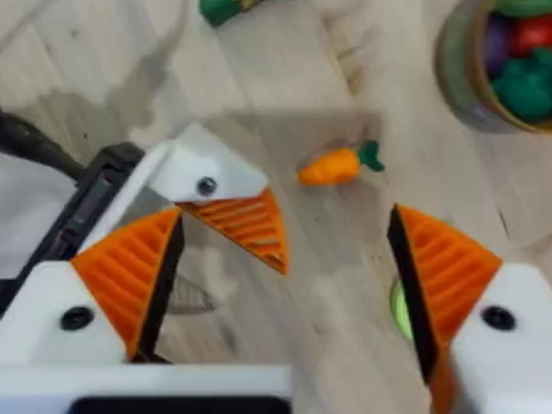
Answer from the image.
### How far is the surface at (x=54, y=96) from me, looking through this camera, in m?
0.396 m

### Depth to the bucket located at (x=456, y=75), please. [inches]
14.2 in

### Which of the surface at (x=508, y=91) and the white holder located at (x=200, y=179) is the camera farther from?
The surface at (x=508, y=91)

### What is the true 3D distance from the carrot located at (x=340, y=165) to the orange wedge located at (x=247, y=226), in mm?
168 mm

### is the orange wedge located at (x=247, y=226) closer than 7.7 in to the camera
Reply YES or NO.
NO

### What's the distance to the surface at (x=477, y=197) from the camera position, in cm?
43.4 cm

